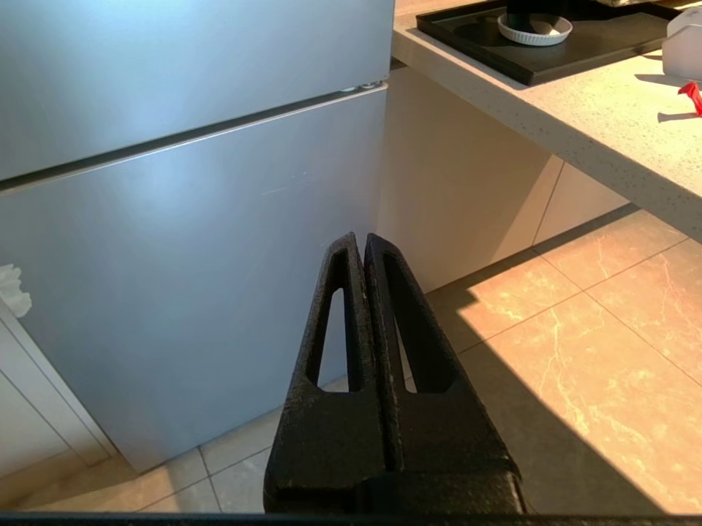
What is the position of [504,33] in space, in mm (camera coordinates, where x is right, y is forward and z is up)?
(222, 699, 333)

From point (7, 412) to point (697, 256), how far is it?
6.472ft

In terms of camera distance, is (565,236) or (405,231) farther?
(565,236)

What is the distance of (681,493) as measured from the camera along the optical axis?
111.2 centimetres

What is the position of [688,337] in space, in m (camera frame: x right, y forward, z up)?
(0.960, 1.403, -0.212)

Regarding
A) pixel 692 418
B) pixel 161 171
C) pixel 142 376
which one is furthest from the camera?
pixel 692 418

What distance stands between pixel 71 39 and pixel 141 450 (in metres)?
0.862

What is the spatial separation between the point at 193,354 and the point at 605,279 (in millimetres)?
1288

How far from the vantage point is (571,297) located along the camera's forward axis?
1.491 m

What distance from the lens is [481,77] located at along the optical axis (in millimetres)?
629

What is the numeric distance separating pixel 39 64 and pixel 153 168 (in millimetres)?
177

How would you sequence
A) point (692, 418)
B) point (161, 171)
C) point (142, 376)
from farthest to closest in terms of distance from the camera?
point (692, 418), point (142, 376), point (161, 171)

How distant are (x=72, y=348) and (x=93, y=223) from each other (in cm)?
24.5

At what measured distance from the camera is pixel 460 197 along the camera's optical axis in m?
1.139

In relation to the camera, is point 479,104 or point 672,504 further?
point 672,504

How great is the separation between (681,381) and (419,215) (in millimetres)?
866

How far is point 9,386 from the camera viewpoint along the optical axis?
2.716 ft

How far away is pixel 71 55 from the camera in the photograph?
48.7 centimetres

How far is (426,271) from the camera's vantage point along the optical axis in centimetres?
127.7

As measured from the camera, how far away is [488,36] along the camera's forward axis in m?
0.713

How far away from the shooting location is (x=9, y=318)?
74.3cm

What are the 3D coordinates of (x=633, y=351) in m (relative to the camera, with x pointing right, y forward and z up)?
(0.786, 1.365, -0.245)

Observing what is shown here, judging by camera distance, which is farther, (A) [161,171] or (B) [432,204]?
(B) [432,204]
